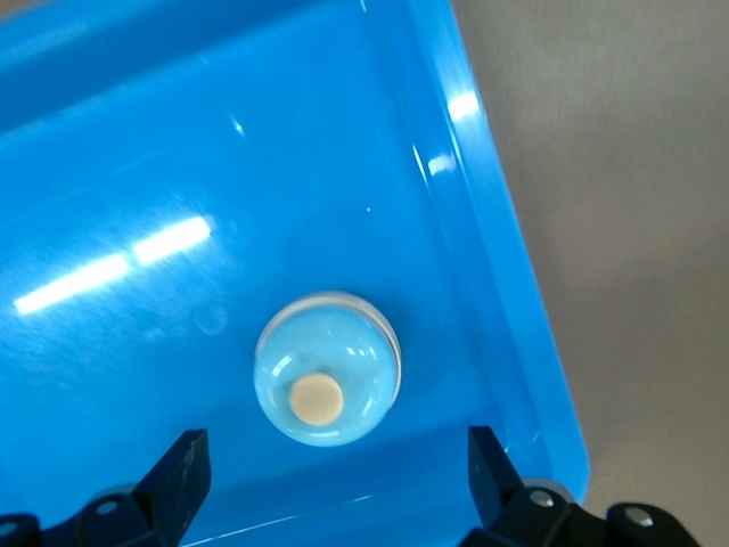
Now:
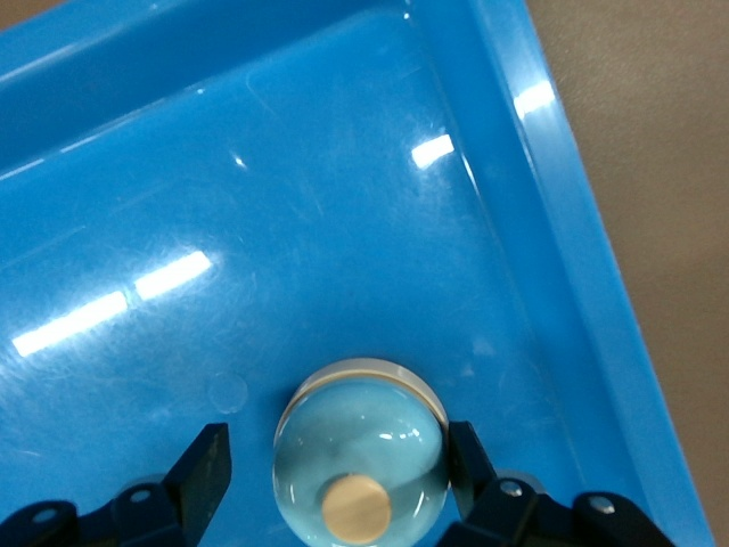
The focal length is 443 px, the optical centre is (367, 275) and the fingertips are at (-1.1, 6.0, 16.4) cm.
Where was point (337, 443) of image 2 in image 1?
[305, 353]
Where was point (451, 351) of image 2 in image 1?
[405, 297]
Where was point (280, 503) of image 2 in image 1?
[260, 400]
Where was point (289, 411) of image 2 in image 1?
[268, 330]
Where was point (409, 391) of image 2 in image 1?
[366, 318]
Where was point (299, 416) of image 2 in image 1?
[276, 334]
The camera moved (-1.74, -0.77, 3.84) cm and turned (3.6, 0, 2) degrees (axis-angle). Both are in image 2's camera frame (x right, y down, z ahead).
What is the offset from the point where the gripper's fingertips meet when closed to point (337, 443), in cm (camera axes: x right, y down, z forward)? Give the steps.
Match in image 1: (305, 353)
Lens distortion: small
With the camera's turn undone = (305, 353) rotated by (-3.6, 0, -2) degrees = (307, 384)
Shift in y = 384 - 443 = -59 px
Pixels from centre = 384 - 275 = 109 px
Depth = (focal length * move down - pixels from centre * move ahead) / shift = (443 * (-0.77) - 109 * 3.84) / (-59) = (-341.11 - 418.56) / (-59) = -759.67 / (-59) = 12.9 cm
Right of the camera = (x - centre x) * depth / focal length = (337 - 367) * 12.9 / 443 = -0.9 cm
Down from the camera = (y - centre y) * depth / focal length = (443 - 275) * 12.9 / 443 = 4.9 cm
From the fingertips = (right, down, depth) - fingertips = (-0.9, 4.9, 12.9) - (-1.1, 6.0, 16.4) = (0.2, -1.1, -3.5) cm
Between the fingers? maybe
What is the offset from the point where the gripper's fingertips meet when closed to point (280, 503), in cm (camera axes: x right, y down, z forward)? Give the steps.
Match in image 1: (260, 400)
Lens distortion: small
With the camera's turn undone = (260, 400) rotated by (-3.6, 0, -2) degrees = (263, 434)
Shift in y = 434 - 503 = -69 px
Pixels from centre = 434 - 275 = 159 px
Depth = (focal length * move down - pixels from centre * move ahead) / shift = (443 * (-0.77) - 159 * 3.84) / (-69) = (-341.11 - 610.56) / (-69) = -951.67 / (-69) = 13.8 cm
Right of the camera = (x - centre x) * depth / focal length = (280 - 367) * 13.8 / 443 = -2.7 cm
Down from the camera = (y - centre y) * depth / focal length = (503 - 275) * 13.8 / 443 = 7.1 cm
From the fingertips = (right, down, depth) - fingertips = (-2.7, 7.1, 13.8) - (-1.1, 6.0, 16.4) = (-1.6, 1.1, -2.6) cm
Between the fingers? maybe
